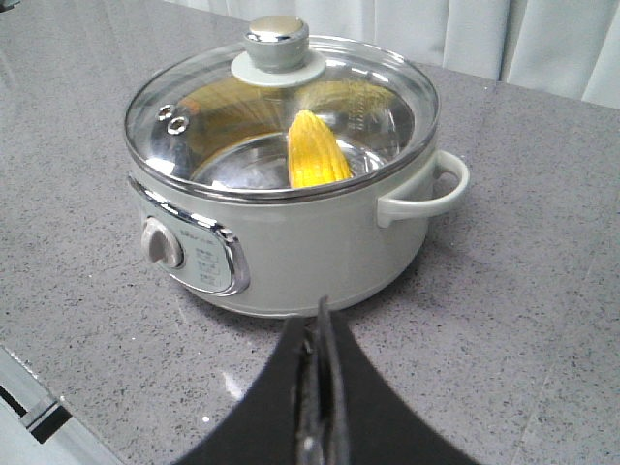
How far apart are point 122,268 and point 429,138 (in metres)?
0.29

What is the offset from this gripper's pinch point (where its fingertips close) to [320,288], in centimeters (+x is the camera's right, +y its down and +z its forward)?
(0.6, 1.6, 22.1)

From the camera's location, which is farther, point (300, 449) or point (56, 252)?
point (56, 252)

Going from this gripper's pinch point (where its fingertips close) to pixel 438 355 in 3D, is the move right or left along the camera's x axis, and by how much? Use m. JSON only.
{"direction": "right", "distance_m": 0.095}

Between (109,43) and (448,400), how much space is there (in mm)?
807

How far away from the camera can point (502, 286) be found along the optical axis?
1.320 ft

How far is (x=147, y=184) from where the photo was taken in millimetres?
327

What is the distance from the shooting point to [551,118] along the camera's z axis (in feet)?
1.94

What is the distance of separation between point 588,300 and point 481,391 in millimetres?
129

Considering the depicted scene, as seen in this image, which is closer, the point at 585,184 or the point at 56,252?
the point at 56,252

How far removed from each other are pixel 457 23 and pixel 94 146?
0.50m

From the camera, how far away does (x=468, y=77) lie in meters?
0.68

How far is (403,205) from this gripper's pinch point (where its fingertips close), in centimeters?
19.8

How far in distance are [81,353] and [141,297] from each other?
6.2cm

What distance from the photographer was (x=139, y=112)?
14.85 inches

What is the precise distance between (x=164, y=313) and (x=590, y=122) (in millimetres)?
535

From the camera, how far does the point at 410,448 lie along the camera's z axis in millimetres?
64

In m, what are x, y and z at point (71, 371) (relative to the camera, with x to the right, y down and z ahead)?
(-0.177, 0.113, 0.361)

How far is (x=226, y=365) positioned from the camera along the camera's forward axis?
0.36m

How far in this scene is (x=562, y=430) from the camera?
31.2 cm

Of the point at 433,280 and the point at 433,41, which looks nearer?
the point at 433,280

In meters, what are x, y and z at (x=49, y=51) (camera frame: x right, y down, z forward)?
(-0.442, -0.291, 0.828)

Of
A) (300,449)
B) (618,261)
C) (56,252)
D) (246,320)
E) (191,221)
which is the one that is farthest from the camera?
(56,252)

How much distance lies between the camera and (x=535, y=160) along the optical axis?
53.2cm

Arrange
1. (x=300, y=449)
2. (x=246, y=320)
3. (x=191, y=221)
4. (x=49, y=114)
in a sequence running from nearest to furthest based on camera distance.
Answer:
(x=300, y=449) < (x=191, y=221) < (x=246, y=320) < (x=49, y=114)

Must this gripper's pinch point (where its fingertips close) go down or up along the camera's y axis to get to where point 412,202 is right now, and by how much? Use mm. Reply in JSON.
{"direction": "up", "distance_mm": 43}

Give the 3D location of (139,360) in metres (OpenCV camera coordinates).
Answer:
(-0.127, 0.106, 0.365)
